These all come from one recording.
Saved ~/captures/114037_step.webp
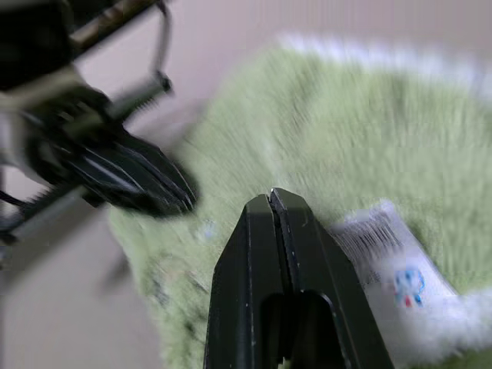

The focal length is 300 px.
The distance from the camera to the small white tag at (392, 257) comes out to 8.7 cm.
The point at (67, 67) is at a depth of 14.1 cm.
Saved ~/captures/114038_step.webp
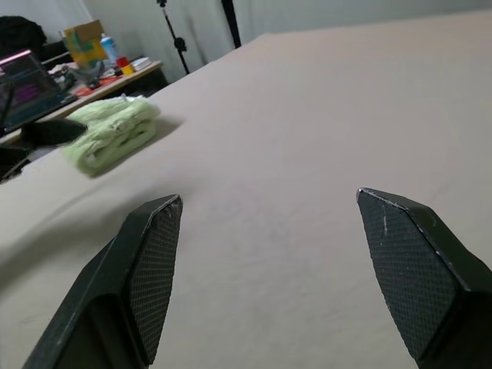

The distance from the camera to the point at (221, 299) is 20.4 cm.
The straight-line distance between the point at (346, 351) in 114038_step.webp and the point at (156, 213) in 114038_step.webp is 13.2 cm.
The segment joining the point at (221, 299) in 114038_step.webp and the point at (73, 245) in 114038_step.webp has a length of 19.2 cm.
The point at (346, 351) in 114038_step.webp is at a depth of 15.6 cm.
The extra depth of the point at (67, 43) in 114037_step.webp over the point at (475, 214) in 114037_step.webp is 4.9 cm.
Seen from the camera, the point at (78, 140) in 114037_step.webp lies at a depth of 14.0 cm.
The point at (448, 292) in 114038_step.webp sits 6.1 cm from the camera.
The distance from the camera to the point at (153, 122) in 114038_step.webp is 49.3 cm.
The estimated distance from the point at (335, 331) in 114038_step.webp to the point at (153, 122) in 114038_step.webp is 42.1 cm.
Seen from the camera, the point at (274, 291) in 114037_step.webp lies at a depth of 5.8 cm.
